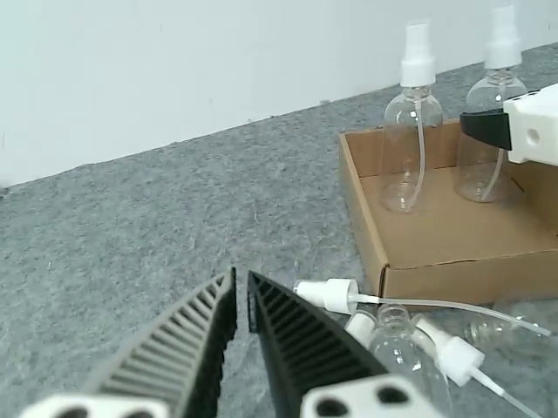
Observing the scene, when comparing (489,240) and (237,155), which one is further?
(237,155)

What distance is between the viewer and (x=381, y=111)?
0.433m

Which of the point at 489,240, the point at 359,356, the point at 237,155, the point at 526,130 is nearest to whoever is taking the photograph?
the point at 359,356

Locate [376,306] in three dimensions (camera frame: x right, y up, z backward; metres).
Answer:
(0.062, -0.059, -0.246)

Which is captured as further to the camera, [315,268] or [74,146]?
[74,146]

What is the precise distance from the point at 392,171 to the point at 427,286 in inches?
4.37

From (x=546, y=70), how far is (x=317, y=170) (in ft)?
1.046

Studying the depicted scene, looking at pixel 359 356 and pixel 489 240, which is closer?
pixel 359 356

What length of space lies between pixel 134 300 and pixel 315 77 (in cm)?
31.3

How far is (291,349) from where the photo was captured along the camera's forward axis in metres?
0.093

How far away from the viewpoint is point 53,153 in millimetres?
416

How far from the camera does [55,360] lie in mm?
254

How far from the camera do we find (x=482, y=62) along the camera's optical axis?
500 millimetres

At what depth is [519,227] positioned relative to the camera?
286 millimetres

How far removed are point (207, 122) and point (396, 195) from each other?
23.6 centimetres

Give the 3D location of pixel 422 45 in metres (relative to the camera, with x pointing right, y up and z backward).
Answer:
(0.090, 0.105, -0.246)

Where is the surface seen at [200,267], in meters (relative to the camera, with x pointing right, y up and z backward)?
(-0.057, -0.040, -0.291)

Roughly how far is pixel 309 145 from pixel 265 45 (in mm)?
120

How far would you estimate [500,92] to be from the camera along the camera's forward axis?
27.4 cm

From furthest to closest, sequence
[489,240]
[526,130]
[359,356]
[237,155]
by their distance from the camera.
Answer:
[237,155]
[489,240]
[526,130]
[359,356]

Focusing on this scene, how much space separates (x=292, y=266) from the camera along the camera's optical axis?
280 millimetres

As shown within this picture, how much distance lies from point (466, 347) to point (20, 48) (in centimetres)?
42.8

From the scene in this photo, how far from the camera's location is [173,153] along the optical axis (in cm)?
42.1
